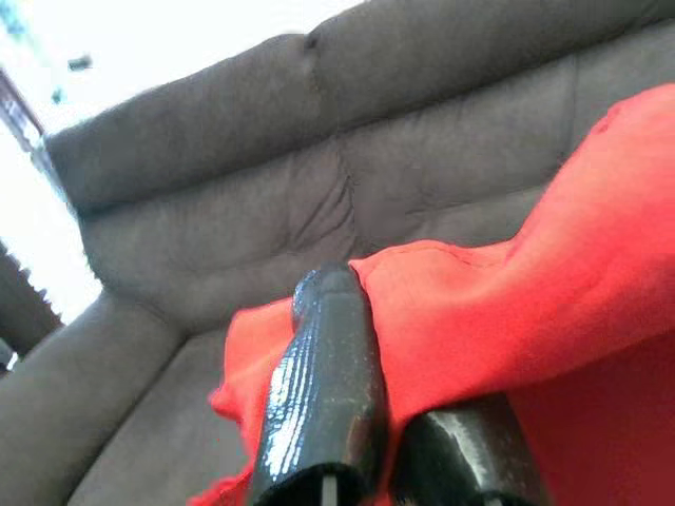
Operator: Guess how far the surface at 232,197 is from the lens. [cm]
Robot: approximately 90 cm
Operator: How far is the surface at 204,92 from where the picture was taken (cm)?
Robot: approximately 83 cm
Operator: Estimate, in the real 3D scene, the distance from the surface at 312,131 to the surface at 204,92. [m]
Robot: approximately 0.22 m
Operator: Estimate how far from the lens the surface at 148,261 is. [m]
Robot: approximately 0.94 m
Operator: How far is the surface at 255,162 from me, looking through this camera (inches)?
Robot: approximately 35 in
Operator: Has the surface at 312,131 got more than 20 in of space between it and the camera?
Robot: yes
